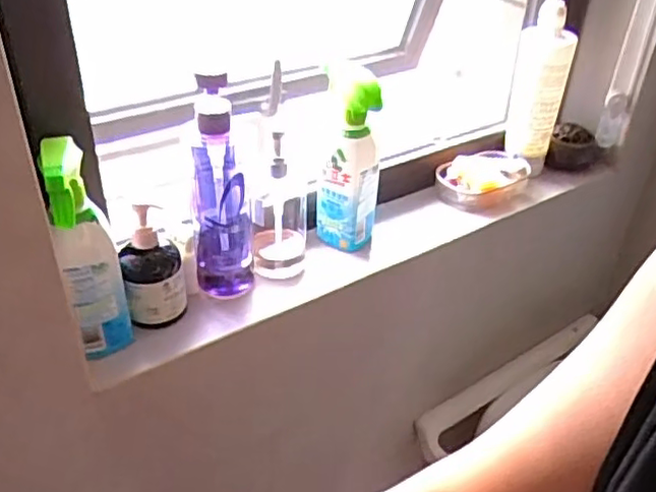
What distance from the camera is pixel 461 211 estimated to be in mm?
943

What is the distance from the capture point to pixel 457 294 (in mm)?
965

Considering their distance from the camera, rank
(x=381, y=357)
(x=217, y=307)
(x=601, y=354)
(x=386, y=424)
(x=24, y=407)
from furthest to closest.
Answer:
(x=386, y=424) > (x=381, y=357) > (x=217, y=307) > (x=24, y=407) > (x=601, y=354)

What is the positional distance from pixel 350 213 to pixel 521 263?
13.33 inches

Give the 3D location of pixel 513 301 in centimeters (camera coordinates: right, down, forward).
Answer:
(29.7, 8.9, 104.9)

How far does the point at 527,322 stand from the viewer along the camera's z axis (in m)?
1.11

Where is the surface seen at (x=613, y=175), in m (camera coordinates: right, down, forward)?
(0.451, -0.112, 1.031)

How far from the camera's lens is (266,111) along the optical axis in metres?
1.08

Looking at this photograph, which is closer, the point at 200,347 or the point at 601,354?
the point at 601,354

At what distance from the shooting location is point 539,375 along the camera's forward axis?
1.17 metres

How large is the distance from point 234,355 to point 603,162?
0.65 meters

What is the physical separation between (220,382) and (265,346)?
0.07 metres

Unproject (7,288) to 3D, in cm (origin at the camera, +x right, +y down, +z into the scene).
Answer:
(-27.4, 3.6, 57.1)

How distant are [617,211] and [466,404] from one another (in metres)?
0.41

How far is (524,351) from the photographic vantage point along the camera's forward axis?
113.6 cm

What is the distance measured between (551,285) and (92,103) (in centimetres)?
94.8

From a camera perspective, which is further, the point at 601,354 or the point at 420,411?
the point at 420,411

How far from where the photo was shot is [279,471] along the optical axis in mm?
989

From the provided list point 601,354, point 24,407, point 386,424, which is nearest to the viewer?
point 601,354

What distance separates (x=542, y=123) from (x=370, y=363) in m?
0.44

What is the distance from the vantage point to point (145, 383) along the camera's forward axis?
0.70 m

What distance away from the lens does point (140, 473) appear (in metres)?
0.80

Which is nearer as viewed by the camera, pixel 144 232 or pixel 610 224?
pixel 144 232
